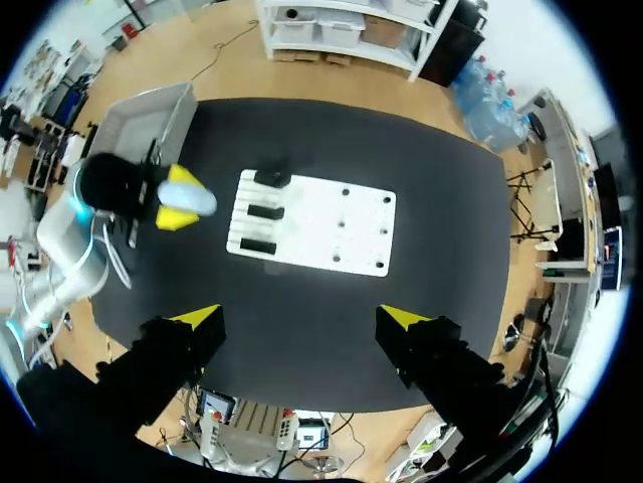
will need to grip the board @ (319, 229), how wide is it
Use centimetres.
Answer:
15.9 cm.
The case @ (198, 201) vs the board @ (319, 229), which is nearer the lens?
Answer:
The case.
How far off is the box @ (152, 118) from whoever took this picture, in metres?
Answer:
0.402 m.
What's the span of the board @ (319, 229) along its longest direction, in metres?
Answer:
0.295 m.
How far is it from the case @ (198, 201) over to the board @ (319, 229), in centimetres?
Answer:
23.5 cm.
